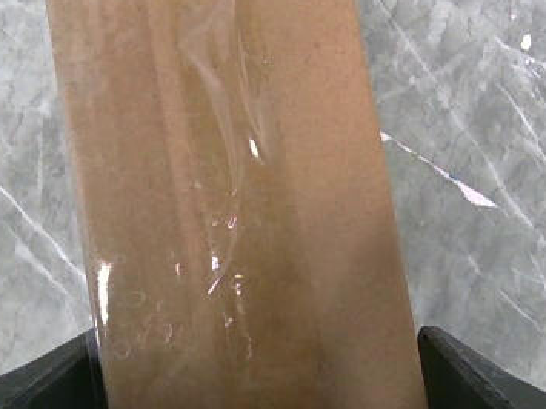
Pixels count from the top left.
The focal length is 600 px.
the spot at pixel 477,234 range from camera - 12in
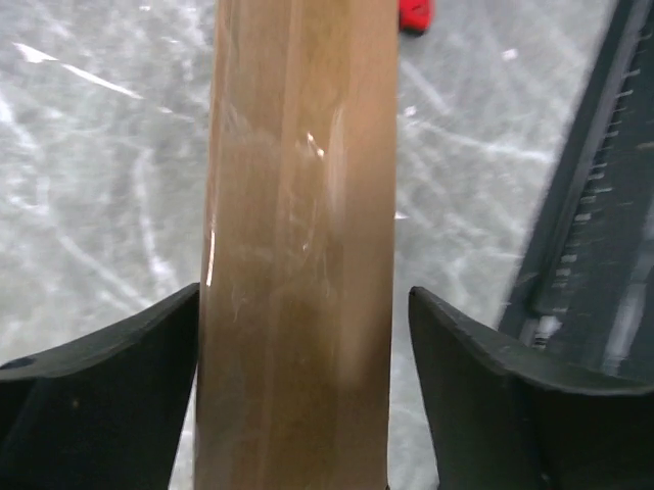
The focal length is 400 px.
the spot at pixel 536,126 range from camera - 13in
